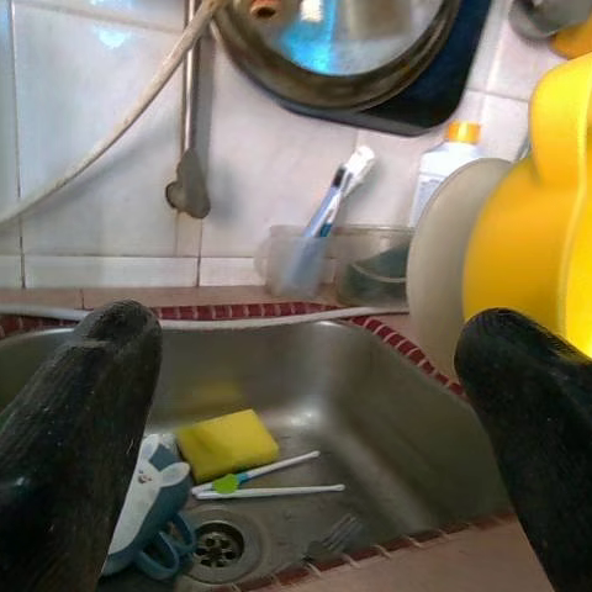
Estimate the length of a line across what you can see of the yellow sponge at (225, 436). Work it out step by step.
Real size ≈ 6.4 cm
Endpoints: (220, 417), (236, 472)
Size in pixels = √((236 - 220)² + (472 - 417)²) = 57 px
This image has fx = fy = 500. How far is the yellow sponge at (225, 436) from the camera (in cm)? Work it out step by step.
Distance from the camera = focal length × real size / size in pixels = 500 × 6.4 / 57 = 56.1 cm
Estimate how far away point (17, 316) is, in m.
0.45
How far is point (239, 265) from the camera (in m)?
0.61
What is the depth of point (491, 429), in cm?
9.1
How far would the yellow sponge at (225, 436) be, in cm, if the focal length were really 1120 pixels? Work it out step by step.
Distance from the camera = focal length × real size / size in pixels = 1120 × 6.4 / 57 = 125.8 cm
